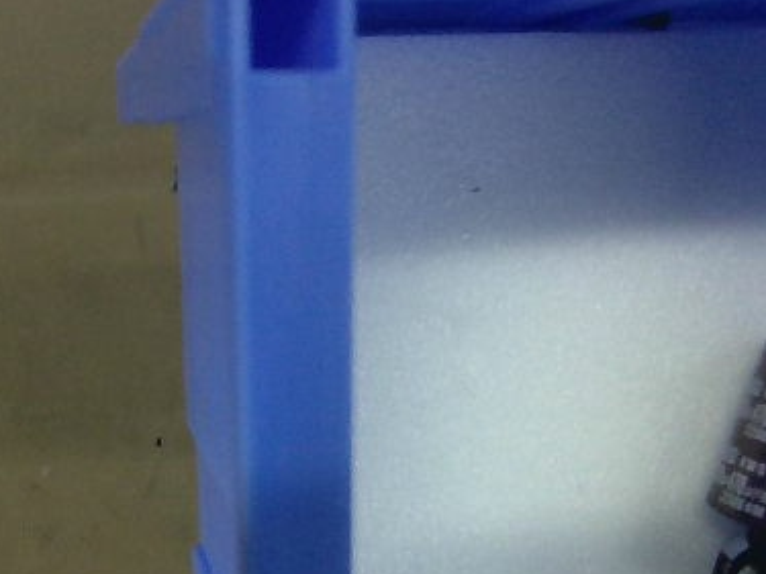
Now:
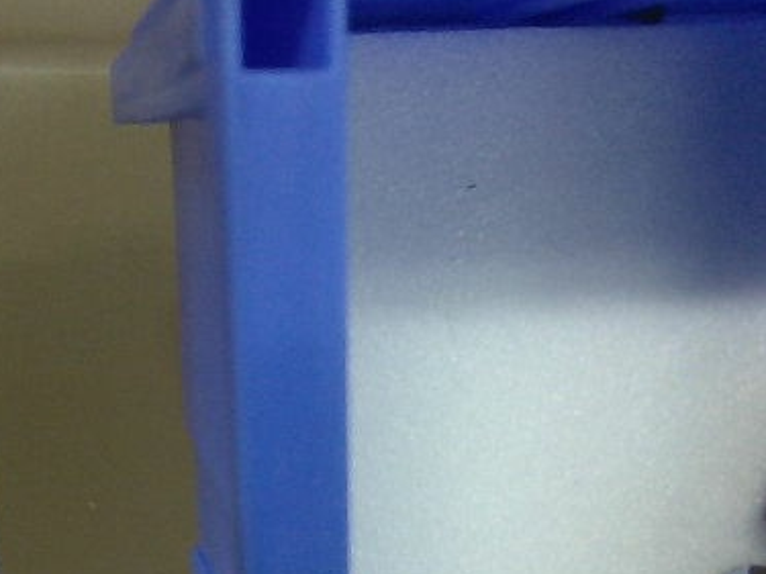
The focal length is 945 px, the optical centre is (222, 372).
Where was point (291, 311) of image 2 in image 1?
moved
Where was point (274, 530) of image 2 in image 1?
moved
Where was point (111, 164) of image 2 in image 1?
out of view
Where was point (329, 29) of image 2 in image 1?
moved
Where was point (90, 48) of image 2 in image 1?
out of view
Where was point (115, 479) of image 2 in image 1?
out of view
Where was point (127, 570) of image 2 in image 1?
out of view
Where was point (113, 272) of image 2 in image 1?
out of view
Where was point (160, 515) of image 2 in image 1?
out of view
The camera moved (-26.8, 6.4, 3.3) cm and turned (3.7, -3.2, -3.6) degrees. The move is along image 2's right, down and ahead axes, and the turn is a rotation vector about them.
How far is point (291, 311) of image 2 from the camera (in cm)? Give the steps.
In image 1: it moved, so can't triangulate
Estimated depth ≈ 9.3 cm
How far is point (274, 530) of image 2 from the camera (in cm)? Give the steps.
In image 1: it moved, so can't triangulate
Estimated depth ≈ 9.9 cm
